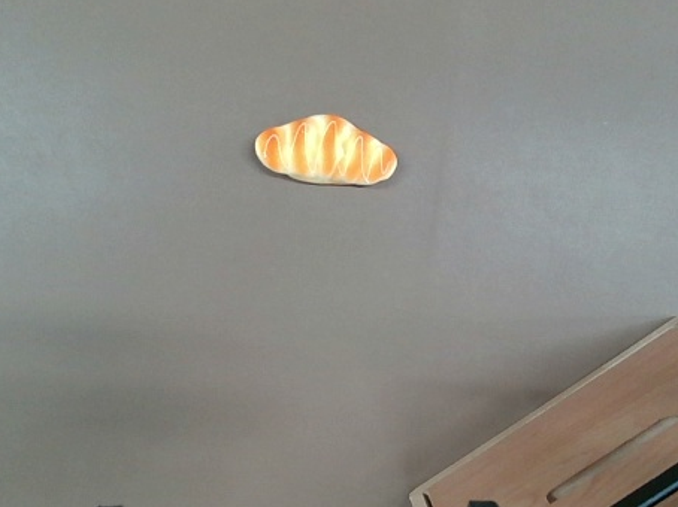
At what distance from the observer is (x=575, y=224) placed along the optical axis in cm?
57.3

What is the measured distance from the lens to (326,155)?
0.55 meters

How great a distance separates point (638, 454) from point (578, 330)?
0.613 ft

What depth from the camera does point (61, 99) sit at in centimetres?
56.4

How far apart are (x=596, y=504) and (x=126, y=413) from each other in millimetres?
431

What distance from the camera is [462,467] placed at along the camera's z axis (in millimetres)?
549

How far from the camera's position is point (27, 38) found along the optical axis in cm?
56.3

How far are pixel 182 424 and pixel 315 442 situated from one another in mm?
135

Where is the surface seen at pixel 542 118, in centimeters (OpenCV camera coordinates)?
(19.8, -13.0, 57.4)

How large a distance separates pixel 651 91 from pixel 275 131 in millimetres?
367

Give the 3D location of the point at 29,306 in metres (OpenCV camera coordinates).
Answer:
(-0.306, 0.053, 0.565)

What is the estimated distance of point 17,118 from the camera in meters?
0.56

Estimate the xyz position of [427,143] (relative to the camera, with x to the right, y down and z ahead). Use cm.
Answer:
(8.6, -10.5, 57.2)

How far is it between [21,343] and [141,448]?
157 mm

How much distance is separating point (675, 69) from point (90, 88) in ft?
1.85

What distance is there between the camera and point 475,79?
573 mm

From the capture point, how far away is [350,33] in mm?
570

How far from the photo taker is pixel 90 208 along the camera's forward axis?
1.855 feet
